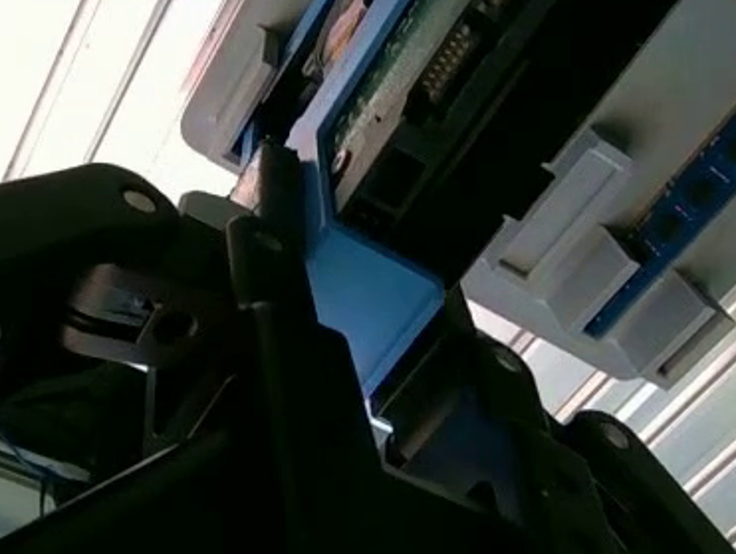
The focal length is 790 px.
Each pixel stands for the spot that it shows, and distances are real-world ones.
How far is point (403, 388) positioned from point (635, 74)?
0.176 metres

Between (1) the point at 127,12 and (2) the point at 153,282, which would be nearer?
(2) the point at 153,282

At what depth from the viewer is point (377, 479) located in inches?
3.02

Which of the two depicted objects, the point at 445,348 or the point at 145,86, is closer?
the point at 445,348

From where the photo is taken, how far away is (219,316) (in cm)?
10.3

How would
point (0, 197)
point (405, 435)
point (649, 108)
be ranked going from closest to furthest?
1. point (0, 197)
2. point (405, 435)
3. point (649, 108)

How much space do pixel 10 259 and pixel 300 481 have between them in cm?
4.1

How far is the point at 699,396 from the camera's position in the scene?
0.342 meters

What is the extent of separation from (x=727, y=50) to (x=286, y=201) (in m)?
0.194

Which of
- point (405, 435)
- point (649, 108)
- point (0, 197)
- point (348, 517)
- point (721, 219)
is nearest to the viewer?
point (348, 517)

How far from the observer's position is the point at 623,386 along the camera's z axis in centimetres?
33.5

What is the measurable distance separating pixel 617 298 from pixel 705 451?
0.123 m

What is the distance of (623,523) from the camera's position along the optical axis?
10.6cm

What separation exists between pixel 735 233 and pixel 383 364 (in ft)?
0.704

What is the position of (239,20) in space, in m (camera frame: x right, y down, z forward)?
(-0.041, -0.081, 0.245)

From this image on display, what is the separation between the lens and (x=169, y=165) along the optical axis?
27.0 cm

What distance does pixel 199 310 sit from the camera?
10.3 cm

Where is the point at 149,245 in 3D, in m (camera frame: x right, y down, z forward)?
(-0.029, -0.004, 0.102)

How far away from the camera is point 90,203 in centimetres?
9.8

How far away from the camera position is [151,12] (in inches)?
9.59

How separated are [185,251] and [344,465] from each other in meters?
0.045

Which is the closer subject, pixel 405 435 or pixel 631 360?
pixel 405 435

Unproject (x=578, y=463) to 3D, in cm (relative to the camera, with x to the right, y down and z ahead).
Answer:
(2.6, 2.3, 10.0)
